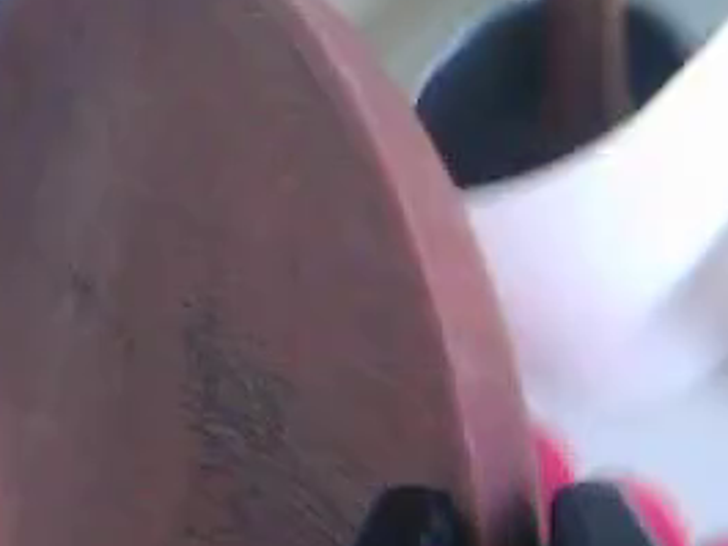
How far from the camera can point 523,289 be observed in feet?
0.90

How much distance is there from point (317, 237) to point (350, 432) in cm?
1.9

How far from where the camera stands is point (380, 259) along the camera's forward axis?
0.399 feet

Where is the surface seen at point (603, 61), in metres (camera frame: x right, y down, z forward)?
(0.055, -0.049, 0.308)

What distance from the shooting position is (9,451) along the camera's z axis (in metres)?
0.19

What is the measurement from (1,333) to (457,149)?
0.475 ft

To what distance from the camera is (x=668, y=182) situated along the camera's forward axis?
0.837ft

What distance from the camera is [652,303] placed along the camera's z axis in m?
0.29

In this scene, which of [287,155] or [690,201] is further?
[690,201]

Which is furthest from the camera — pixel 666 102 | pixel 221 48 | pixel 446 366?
pixel 666 102

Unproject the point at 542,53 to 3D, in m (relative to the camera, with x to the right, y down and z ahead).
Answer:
(0.042, -0.052, 0.318)

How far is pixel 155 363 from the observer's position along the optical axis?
16.3 cm

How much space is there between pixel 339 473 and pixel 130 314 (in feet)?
0.14

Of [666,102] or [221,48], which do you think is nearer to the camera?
[221,48]

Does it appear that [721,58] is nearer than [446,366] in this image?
No

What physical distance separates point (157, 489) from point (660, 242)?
0.13 metres

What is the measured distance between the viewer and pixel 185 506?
0.527 feet

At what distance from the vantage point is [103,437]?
175 mm

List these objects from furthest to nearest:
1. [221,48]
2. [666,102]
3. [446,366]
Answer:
[666,102]
[221,48]
[446,366]

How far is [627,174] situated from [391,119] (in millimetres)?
142

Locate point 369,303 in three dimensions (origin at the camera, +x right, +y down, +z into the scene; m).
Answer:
(0.001, 0.003, 0.125)

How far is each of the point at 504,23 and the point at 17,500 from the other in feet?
0.58

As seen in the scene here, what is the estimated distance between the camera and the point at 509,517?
10.5cm
